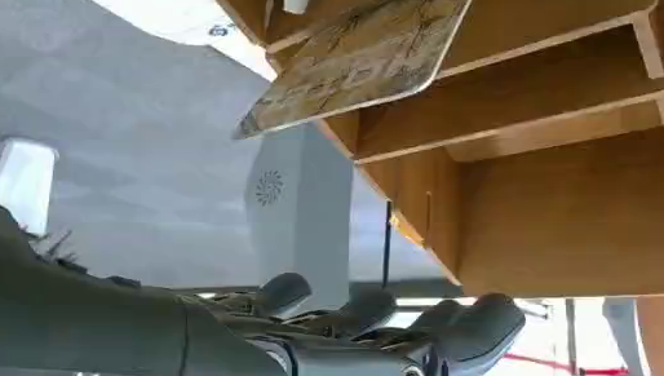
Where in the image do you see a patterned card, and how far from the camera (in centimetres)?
(371, 52), 12 centimetres
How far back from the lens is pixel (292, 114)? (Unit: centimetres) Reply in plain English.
The picture puts pixel (292, 114) at a depth of 12 centimetres.
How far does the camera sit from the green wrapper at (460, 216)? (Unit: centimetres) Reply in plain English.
The camera can't see the green wrapper from here.
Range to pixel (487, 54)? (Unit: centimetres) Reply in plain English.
Looking through the camera, pixel (487, 54) is about 14 centimetres away.
